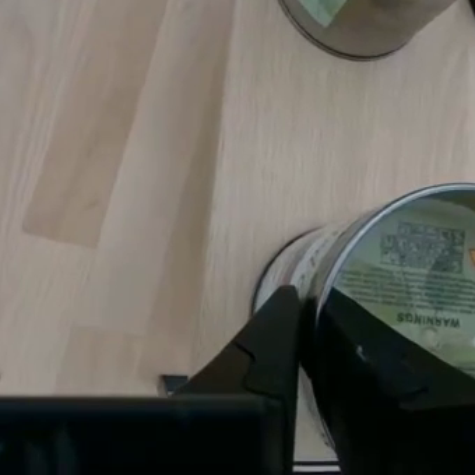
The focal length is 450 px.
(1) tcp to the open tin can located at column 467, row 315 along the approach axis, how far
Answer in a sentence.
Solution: In the pointing direction, the distance still to close between the jaws and the open tin can located at column 467, row 315 is 1.3 centimeters.
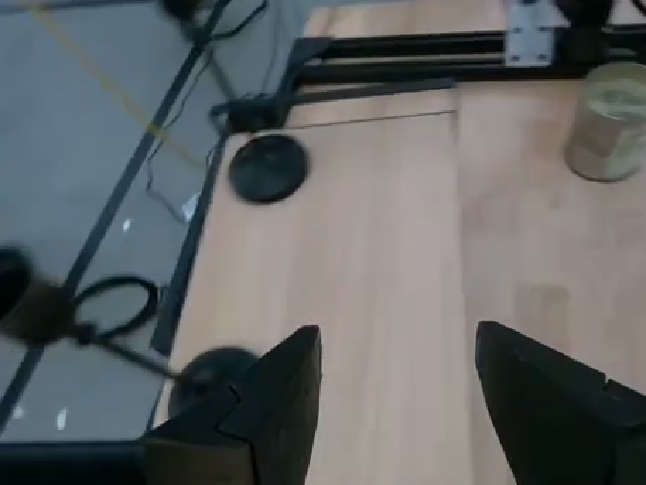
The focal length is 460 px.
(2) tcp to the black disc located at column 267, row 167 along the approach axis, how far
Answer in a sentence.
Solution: In the pointing direction, the distance still to close between the jaws and the black disc located at column 267, row 167 is 26.6 centimeters.
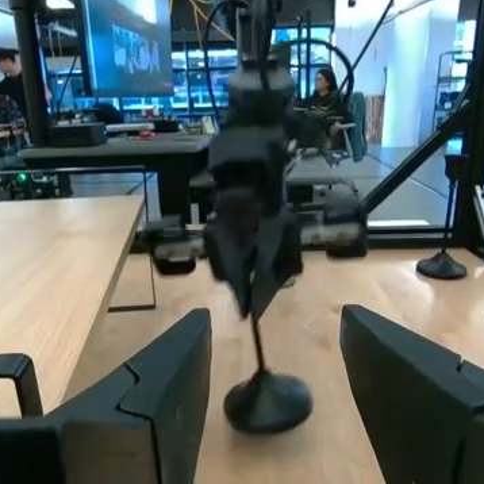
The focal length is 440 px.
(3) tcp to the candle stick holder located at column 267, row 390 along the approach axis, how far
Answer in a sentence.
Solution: In the pointing direction, the distance still to close between the jaws and the candle stick holder located at column 267, row 390 is 19.5 centimeters.
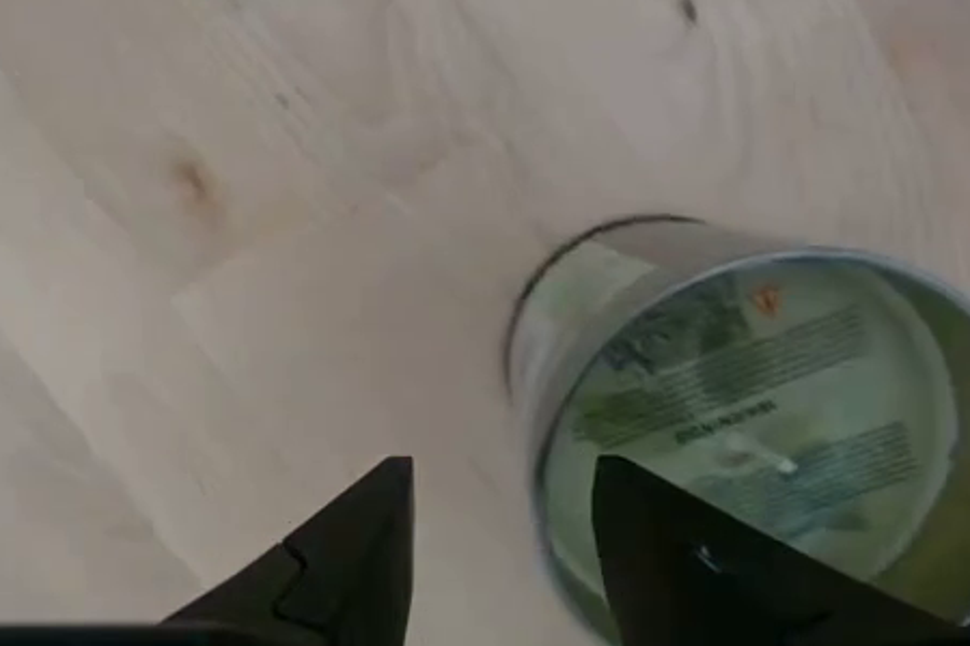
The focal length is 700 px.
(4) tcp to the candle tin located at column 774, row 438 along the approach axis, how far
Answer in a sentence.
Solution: In the pointing direction, the distance still to close between the jaws and the candle tin located at column 774, row 438 is 2.6 centimeters.
